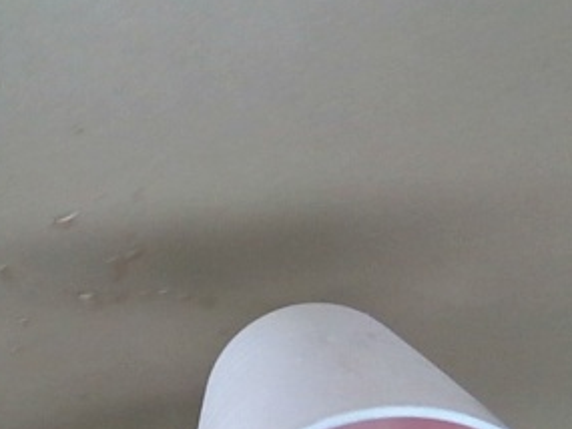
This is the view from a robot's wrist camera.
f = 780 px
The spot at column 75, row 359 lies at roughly 28.6 cm from the camera.
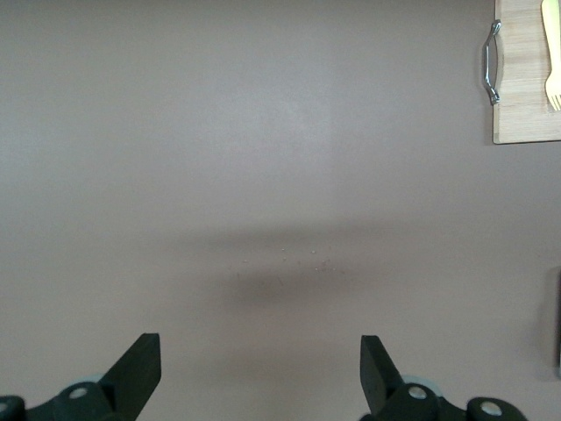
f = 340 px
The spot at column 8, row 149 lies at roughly 53.6 cm from the camera.
